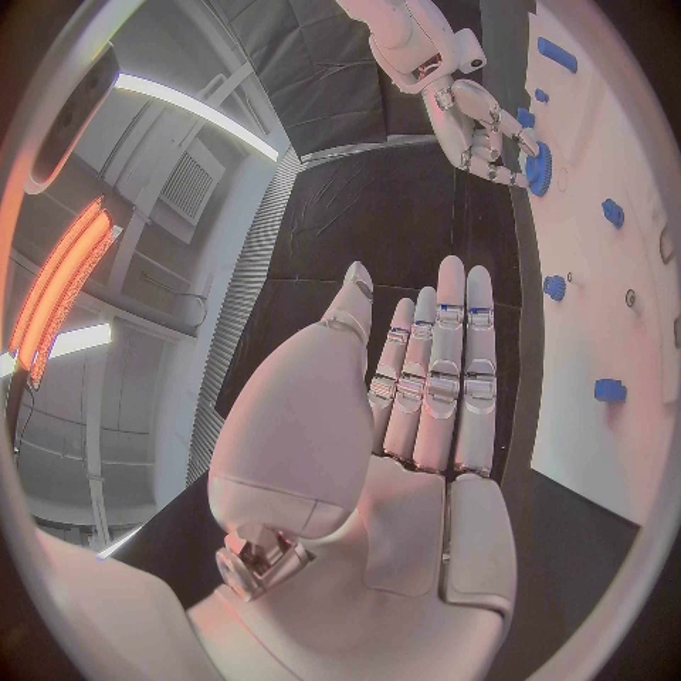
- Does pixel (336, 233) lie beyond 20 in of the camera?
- Yes
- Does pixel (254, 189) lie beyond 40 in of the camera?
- Yes
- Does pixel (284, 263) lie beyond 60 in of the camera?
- No
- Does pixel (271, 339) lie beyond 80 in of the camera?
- No
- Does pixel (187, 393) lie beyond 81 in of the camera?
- No
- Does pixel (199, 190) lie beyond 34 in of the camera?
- Yes
